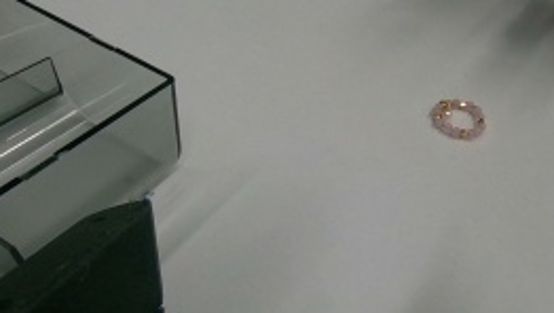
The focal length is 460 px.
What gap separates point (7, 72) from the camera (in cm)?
21.4

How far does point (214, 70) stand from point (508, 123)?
0.151 meters

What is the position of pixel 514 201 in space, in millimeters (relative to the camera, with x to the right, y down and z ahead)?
(103, 19, 186)

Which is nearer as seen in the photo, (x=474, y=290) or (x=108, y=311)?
(x=108, y=311)

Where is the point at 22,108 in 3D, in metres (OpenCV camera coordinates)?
(-0.099, -0.018, 0.196)

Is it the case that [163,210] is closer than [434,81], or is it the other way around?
[163,210]

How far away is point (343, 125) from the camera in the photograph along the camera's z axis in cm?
21.4

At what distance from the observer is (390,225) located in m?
0.176

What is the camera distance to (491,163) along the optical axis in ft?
0.663

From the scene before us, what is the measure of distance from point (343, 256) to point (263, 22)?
0.521 ft

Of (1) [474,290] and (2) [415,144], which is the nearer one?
(1) [474,290]

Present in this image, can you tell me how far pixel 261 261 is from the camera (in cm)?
16.2

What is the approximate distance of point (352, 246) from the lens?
0.168m

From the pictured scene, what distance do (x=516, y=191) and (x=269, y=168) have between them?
10.9 cm

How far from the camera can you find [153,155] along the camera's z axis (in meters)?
0.165

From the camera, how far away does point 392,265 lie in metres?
0.163

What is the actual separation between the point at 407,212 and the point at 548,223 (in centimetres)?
6.2

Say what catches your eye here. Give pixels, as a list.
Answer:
- ring [457, 121]
